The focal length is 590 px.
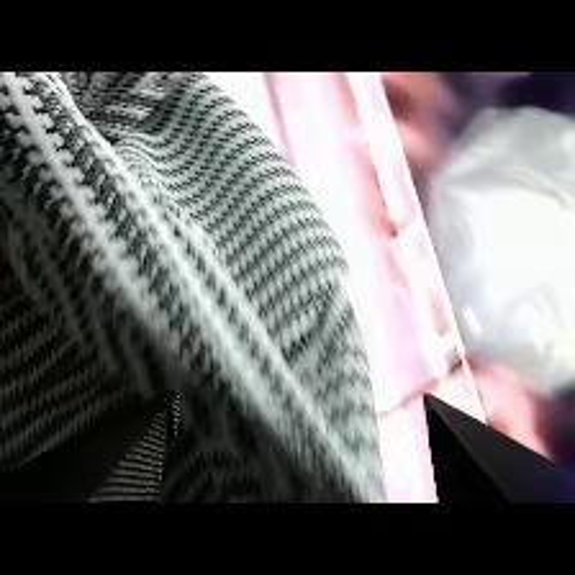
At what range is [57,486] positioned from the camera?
0.108m

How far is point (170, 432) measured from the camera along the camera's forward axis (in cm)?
16.3

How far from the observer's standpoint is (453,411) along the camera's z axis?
0.491 feet

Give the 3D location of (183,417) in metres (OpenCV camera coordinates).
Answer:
(-0.020, 0.029, 0.175)

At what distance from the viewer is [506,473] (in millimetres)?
115

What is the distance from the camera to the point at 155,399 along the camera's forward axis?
0.158 meters

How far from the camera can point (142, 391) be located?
0.573 ft

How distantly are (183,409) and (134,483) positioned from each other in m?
0.038

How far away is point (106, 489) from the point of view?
0.400 feet

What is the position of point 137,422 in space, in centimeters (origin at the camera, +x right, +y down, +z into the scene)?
(-2.7, 2.5, 14.1)

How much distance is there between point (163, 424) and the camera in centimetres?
15.4

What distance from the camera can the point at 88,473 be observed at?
0.376ft

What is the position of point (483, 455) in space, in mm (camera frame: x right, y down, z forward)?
(49, 29, 124)
